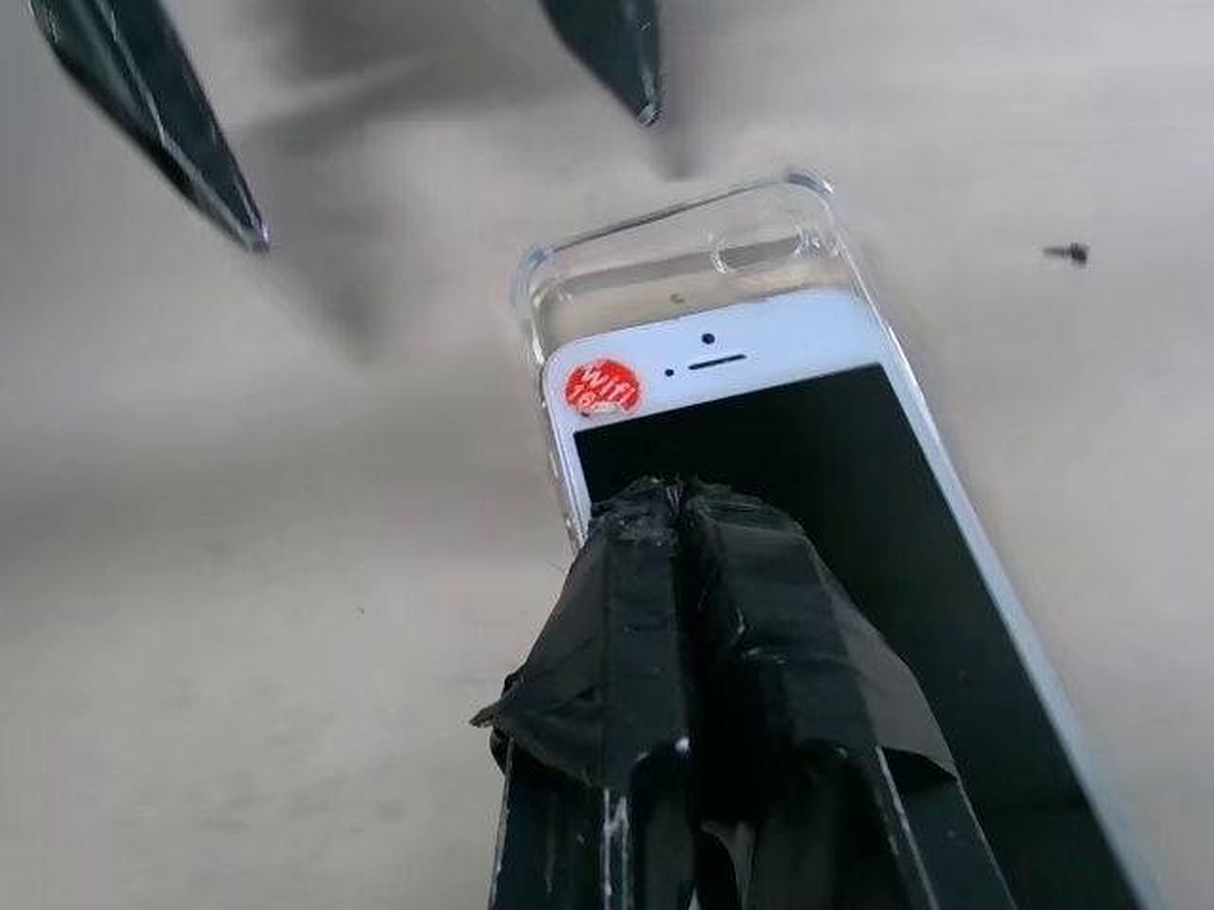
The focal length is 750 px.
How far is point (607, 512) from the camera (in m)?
0.088
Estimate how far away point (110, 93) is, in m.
0.102
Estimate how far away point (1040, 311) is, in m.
0.131
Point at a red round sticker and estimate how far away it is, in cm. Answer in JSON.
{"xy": [602, 387], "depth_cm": 11.9}
